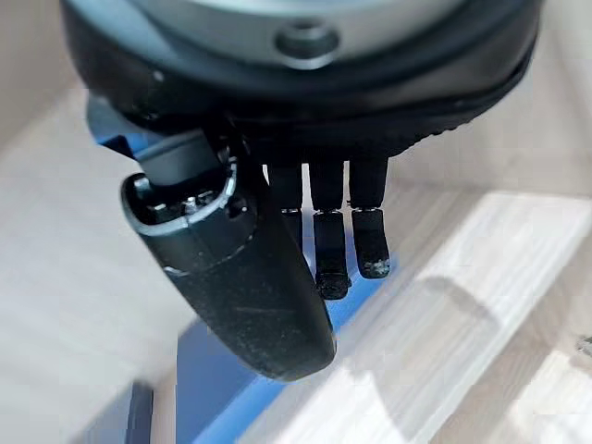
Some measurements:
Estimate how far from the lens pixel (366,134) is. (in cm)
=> 6.4
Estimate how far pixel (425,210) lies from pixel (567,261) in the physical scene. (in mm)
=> 136
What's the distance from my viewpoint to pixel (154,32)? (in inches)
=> 1.6
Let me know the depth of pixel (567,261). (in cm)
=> 20.0
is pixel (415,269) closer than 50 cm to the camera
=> Yes
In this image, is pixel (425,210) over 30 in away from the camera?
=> No
